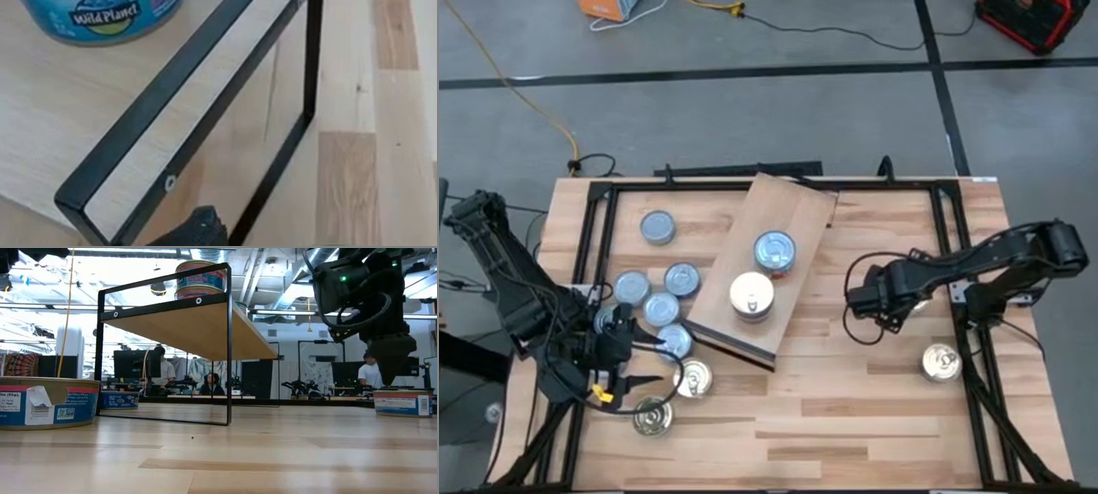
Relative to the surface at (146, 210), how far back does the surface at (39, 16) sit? Around 44 mm, I think.
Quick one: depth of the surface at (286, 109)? 401 mm, roughly.
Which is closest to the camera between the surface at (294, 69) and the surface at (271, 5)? That's the surface at (271, 5).
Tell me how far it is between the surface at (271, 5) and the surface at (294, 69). 179 mm
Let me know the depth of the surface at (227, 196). I'd estimate 356 mm.
